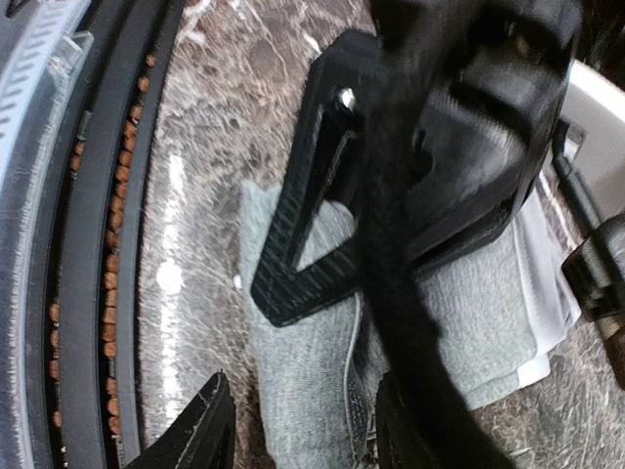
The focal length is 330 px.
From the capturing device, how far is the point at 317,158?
0.092 meters

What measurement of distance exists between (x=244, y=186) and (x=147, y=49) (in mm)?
112

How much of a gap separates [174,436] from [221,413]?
0.014 metres

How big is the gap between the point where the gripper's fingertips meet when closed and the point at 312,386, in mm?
11

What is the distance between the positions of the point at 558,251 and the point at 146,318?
0.215 m

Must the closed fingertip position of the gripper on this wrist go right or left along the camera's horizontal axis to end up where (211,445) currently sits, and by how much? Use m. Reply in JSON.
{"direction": "left", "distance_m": 0.021}

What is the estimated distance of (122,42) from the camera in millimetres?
162

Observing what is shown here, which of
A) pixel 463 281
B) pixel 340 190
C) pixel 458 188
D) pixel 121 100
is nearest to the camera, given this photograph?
pixel 458 188

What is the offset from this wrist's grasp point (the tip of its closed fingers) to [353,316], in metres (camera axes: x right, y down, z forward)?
(0.014, -0.028, 0.003)

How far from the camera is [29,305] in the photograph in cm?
11.4

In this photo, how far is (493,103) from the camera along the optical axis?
5.6 cm

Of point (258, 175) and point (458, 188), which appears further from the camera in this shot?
point (258, 175)

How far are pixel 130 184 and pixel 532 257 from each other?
183 mm

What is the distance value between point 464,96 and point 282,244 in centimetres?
6.2

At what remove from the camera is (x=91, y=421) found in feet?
0.346

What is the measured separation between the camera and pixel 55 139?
136 mm

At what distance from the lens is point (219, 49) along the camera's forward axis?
16.6 centimetres

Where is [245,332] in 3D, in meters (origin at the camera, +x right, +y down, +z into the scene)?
(-0.023, 0.038, 0.126)

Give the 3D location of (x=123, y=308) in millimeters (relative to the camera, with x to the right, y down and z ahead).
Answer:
(-74, 30, 122)

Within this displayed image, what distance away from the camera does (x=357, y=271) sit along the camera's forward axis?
0.083 meters

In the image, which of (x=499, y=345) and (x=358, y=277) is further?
(x=499, y=345)

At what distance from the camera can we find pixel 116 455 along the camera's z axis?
105mm

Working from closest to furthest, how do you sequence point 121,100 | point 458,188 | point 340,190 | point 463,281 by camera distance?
point 458,188
point 340,190
point 463,281
point 121,100

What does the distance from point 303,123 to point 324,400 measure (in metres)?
0.078

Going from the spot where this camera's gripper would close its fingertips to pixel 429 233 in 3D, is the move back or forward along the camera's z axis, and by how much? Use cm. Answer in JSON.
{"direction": "back", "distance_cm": 2.2}

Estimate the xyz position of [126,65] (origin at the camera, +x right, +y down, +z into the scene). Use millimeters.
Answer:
(-101, -96, 157)

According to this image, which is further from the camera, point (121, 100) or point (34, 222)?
point (121, 100)
